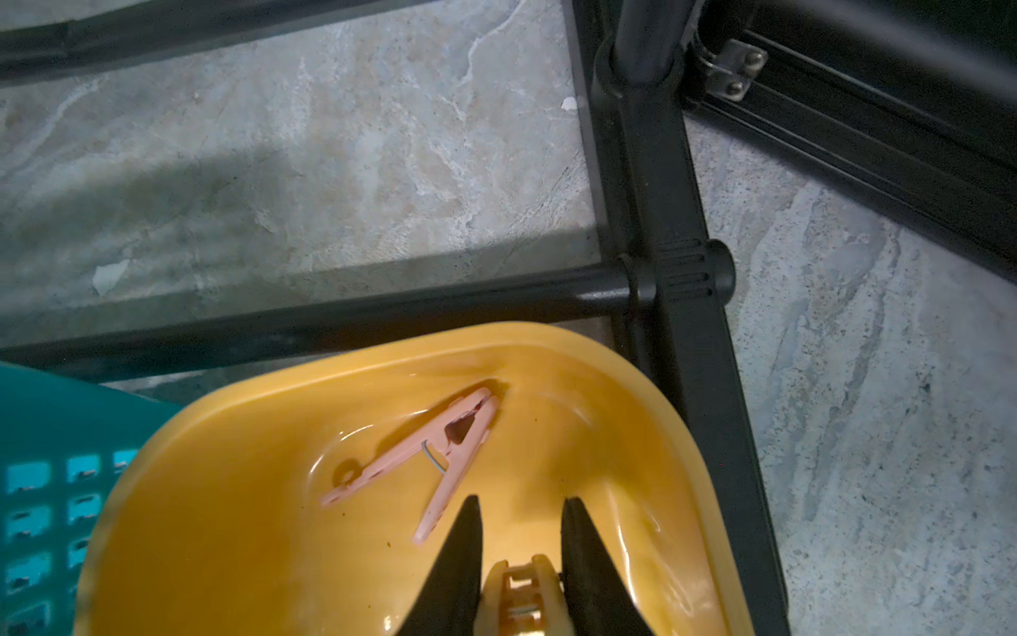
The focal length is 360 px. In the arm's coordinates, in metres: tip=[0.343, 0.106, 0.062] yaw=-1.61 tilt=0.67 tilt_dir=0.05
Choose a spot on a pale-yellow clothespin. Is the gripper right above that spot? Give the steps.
Pale-yellow clothespin: pixel (520, 597)
Spot straight below the gripper: (527, 479)
Gap right in the picture: about 0.001 m
Gap up in the picture: about -0.009 m
Picture right, in the arm's axes = (cos(yaw), sin(yaw)) = (cos(-1.61), sin(-1.61)) = (-0.039, -0.999)
Picture up, in the arm's axes = (-sin(yaw), cos(yaw)) = (0.999, -0.039)
Move = gap right * picture right + gap up * picture up = 0.001 * (-0.039, -0.999) + (-0.009) * (0.999, -0.039) = (-0.009, -0.001) m
New position = tip + move = (0.343, 0.106) + (-0.009, -0.001) = (0.334, 0.105) m
Distance to move = sqrt((-0.009)^2 + (-0.001)^2) = 0.009 m
Lined up (within 0.02 m)? 0.009 < 0.02, so yes
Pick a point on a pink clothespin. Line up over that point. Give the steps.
Pink clothespin: pixel (385, 467)
Spot straight below the gripper: (527, 479)
Gap right in the picture: about -0.057 m
Gap up in the picture: about 0.003 m
Picture right, in the arm's axes = (cos(yaw), sin(yaw)) = (cos(-1.61), sin(-1.61)) = (-0.039, -0.999)
Picture up, in the arm's axes = (-sin(yaw), cos(yaw)) = (0.999, -0.039)
Move = gap right * picture right + gap up * picture up = -0.057 * (-0.039, -0.999) + 0.003 * (0.999, -0.039) = (0.005, 0.057) m
New position = tip + move = (0.343, 0.106) + (0.005, 0.057) = (0.348, 0.163) m
Distance to move = sqrt(0.005^2 + 0.057^2) = 0.057 m
Already lined up (within 0.02 m)? 0.057 >= 0.02, so no
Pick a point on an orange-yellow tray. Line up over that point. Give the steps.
Orange-yellow tray: pixel (221, 523)
Spot straight below the gripper: (527, 479)
Gap right in the picture: about -0.104 m
Gap up in the picture: about -0.011 m
Picture right, in the arm's axes = (cos(yaw), sin(yaw)) = (cos(-1.61), sin(-1.61)) = (-0.039, -0.999)
Picture up, in the arm's axes = (-sin(yaw), cos(yaw)) = (0.999, -0.039)
Move = gap right * picture right + gap up * picture up = -0.104 * (-0.039, -0.999) + (-0.011) * (0.999, -0.039) = (-0.007, 0.104) m
New position = tip + move = (0.343, 0.106) + (-0.007, 0.104) = (0.336, 0.210) m
Distance to move = sqrt((-0.007)^2 + 0.104^2) = 0.104 m
Already lined up (within 0.02 m)? 0.104 >= 0.02, so no
